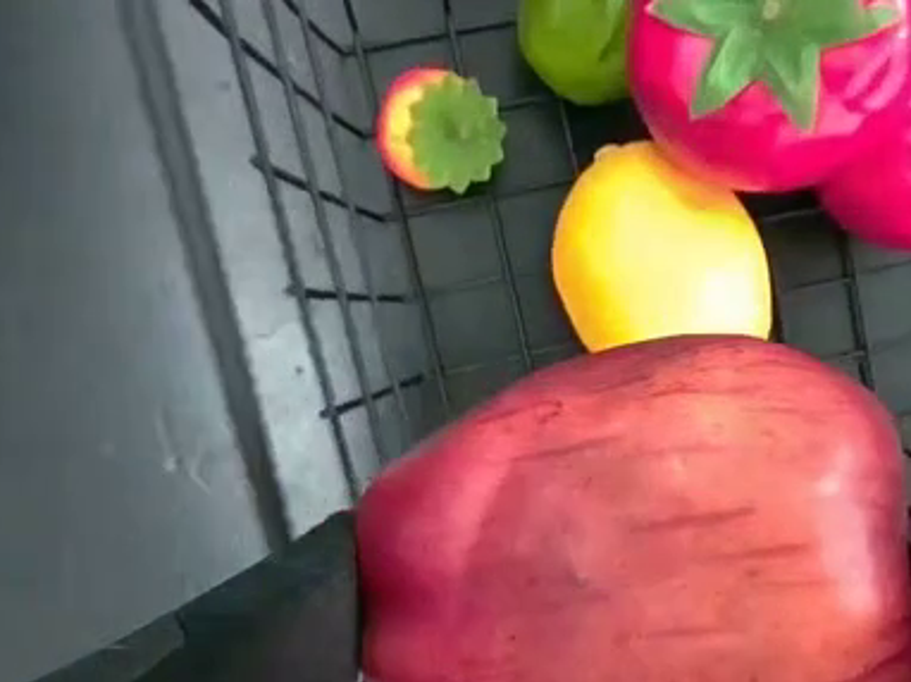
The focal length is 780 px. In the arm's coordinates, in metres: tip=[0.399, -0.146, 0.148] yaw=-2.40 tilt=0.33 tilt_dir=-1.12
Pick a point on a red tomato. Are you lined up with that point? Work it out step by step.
Red tomato: at (754, 151)
Where the gripper would land: (644, 558)
Gap right in the picture ~ 0.036 m
Gap up in the picture ~ 0.076 m
Picture right, in the arm's axes = (cos(yaw), sin(yaw)) = (cos(-2.40), sin(-2.40)) = (-0.737, -0.675)
Picture up, in the arm's axes = (-sin(yaw), cos(yaw)) = (0.675, -0.737)
Move = gap right * picture right + gap up * picture up = 0.036 * (-0.737, -0.675) + 0.076 * (0.675, -0.737) = (0.025, -0.080) m
Target = tip + move = (0.399, -0.146) + (0.025, -0.080) = (0.424, -0.226) m
Length of the move = sqrt(0.025**2 + (-0.080)**2) = 0.084 m
Lined up (within 0.02 m)? 0.084 >= 0.02, so no
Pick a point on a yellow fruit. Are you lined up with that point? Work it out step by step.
Yellow fruit: at (659, 263)
Where the gripper would land: (644, 558)
Gap right in the picture ~ 0.022 m
Gap up in the picture ~ 0.057 m
Picture right, in the arm's axes = (cos(yaw), sin(yaw)) = (cos(-2.40), sin(-2.40)) = (-0.737, -0.675)
Picture up, in the arm's axes = (-sin(yaw), cos(yaw)) = (0.675, -0.737)
Move = gap right * picture right + gap up * picture up = 0.022 * (-0.737, -0.675) + 0.057 * (0.675, -0.737) = (0.022, -0.057) m
Target = tip + move = (0.399, -0.146) + (0.022, -0.057) = (0.421, -0.203) m
Length of the move = sqrt(0.022**2 + (-0.057)**2) = 0.061 m
Lined up (within 0.02 m)? 0.061 >= 0.02, so no
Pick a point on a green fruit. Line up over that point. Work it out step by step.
Green fruit: at (580, 70)
Where the gripper would land: (644, 558)
Gap right in the picture ~ 0.003 m
Gap up in the picture ~ 0.111 m
Picture right, in the arm's axes = (cos(yaw), sin(yaw)) = (cos(-2.40), sin(-2.40)) = (-0.737, -0.675)
Picture up, in the arm's axes = (-sin(yaw), cos(yaw)) = (0.675, -0.737)
Move = gap right * picture right + gap up * picture up = 0.003 * (-0.737, -0.675) + 0.111 * (0.675, -0.737) = (0.073, -0.084) m
Target = tip + move = (0.399, -0.146) + (0.073, -0.084) = (0.472, -0.230) m
Length of the move = sqrt(0.073**2 + (-0.084)**2) = 0.111 m
Lined up already (within 0.02 m)? 0.111 >= 0.02, so no
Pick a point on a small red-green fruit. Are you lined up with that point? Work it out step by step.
Small red-green fruit: at (442, 129)
Where the gripper would land: (644, 558)
Gap right in the picture ~ -0.035 m
Gap up in the picture ~ 0.098 m
Picture right, in the arm's axes = (cos(yaw), sin(yaw)) = (cos(-2.40), sin(-2.40)) = (-0.737, -0.675)
Picture up, in the arm's axes = (-sin(yaw), cos(yaw)) = (0.675, -0.737)
Move = gap right * picture right + gap up * picture up = -0.035 * (-0.737, -0.675) + 0.098 * (0.675, -0.737) = (0.092, -0.049) m
Target = tip + move = (0.399, -0.146) + (0.092, -0.049) = (0.491, -0.195) m
Length of the move = sqrt(0.092**2 + (-0.049)**2) = 0.104 m
Lined up (within 0.02 m)? 0.104 >= 0.02, so no
